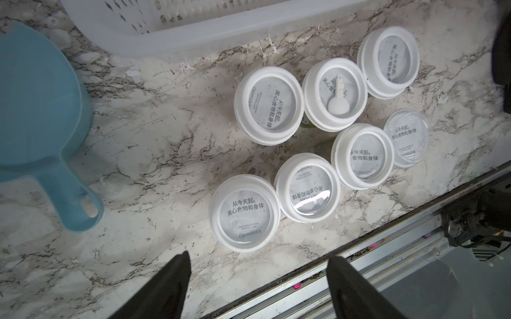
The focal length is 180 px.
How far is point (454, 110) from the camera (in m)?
0.316
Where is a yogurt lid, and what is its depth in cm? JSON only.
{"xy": [245, 204], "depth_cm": 16.5}
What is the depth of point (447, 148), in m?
0.317
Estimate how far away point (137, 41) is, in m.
0.121
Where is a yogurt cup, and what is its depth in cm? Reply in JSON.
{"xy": [268, 95], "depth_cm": 16.9}
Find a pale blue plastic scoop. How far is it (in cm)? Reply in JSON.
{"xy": [45, 104], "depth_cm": 19.3}
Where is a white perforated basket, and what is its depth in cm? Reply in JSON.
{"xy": [130, 20], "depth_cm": 18.2}
